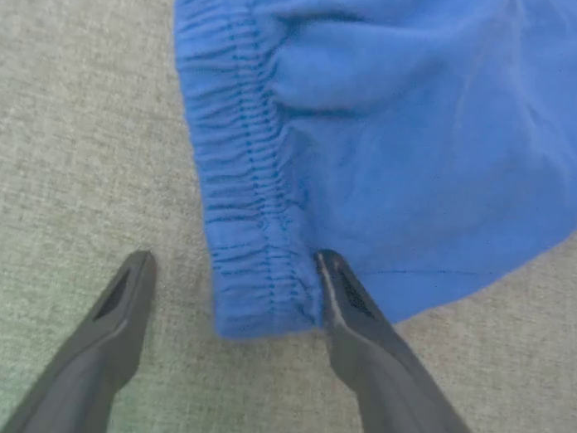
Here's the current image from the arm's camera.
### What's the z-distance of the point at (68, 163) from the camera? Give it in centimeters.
10.3 cm

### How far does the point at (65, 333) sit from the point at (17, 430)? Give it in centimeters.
3.9 cm

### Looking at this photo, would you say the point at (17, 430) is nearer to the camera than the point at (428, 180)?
yes

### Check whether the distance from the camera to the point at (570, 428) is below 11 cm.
no

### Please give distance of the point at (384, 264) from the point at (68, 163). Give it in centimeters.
8.8 cm

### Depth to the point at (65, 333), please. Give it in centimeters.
9.3 cm

